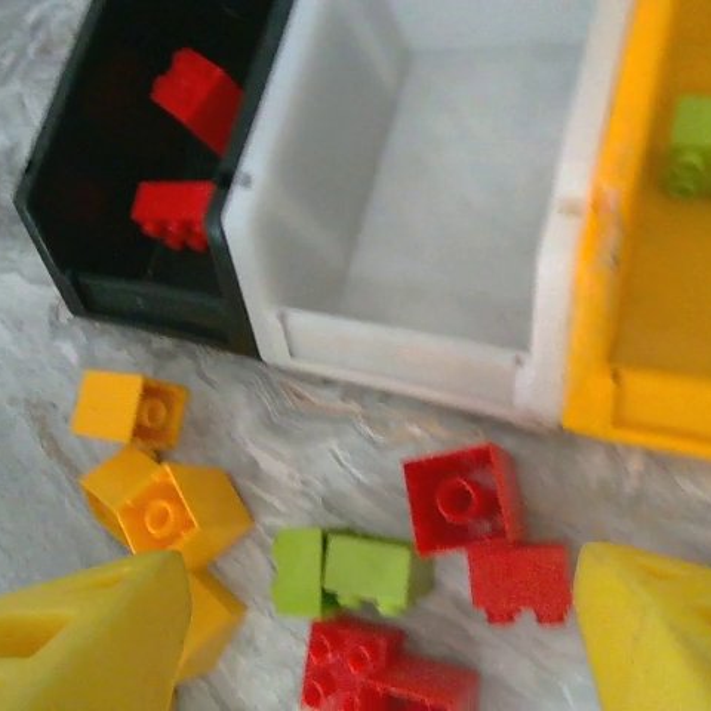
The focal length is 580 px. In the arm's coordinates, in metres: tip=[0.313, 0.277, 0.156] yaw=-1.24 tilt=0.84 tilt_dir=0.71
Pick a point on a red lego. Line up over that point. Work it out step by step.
Red lego: pixel (464, 495)
Spot straight below the gripper: (508, 558)
Error right in the image: about -0.012 m
Error up in the image: about 0.020 m
Image right, in the arm's axes = (cos(yaw), sin(yaw)) = (cos(-1.24), sin(-1.24)) = (0.325, -0.946)
Image up, in the arm's axes = (-sin(yaw), cos(yaw)) = (0.946, 0.325)
Move = error right * image right + error up * image up = -0.012 * (0.325, -0.946) + 0.020 * (0.946, 0.325) = (0.015, 0.018) m
Target = tip + move = (0.313, 0.277) + (0.015, 0.018) = (0.328, 0.295) m
Distance to move = sqrt(0.015^2 + 0.018^2) = 0.023 m
Already lined up (within 0.02 m)? 0.023 >= 0.02, so no
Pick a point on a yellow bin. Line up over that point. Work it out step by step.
Yellow bin: pixel (710, 336)
Spot straight below the gripper: (508, 558)
Error right in the image: about 0.073 m
Error up in the image: about 0.072 m
Image right, in the arm's axes = (cos(yaw), sin(yaw)) = (cos(-1.24), sin(-1.24)) = (0.325, -0.946)
Image up, in the arm's axes = (-sin(yaw), cos(yaw)) = (0.946, 0.325)
Move = error right * image right + error up * image up = 0.073 * (0.325, -0.946) + 0.072 * (0.946, 0.325) = (0.092, -0.046) m
Target = tip + move = (0.313, 0.277) + (0.092, -0.046) = (0.405, 0.231) m
Distance to move = sqrt(0.092^2 + (-0.046)^2) = 0.103 m
Already lined up (within 0.02 m)? 0.103 >= 0.02, so no
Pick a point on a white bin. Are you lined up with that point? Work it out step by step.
White bin: pixel (411, 196)
Spot straight below the gripper: (508, 558)
Error right in the image: about -0.035 m
Error up in the image: about 0.158 m
Image right, in the arm's axes = (cos(yaw), sin(yaw)) = (cos(-1.24), sin(-1.24)) = (0.325, -0.946)
Image up, in the arm's axes = (-sin(yaw), cos(yaw)) = (0.946, 0.325)
Move = error right * image right + error up * image up = -0.035 * (0.325, -0.946) + 0.158 * (0.946, 0.325) = (0.138, 0.084) m
Target = tip + move = (0.313, 0.277) + (0.138, 0.084) = (0.451, 0.361) m
Distance to move = sqrt(0.138^2 + 0.084^2) = 0.162 m
Lined up (within 0.02 m)? 0.162 >= 0.02, so no
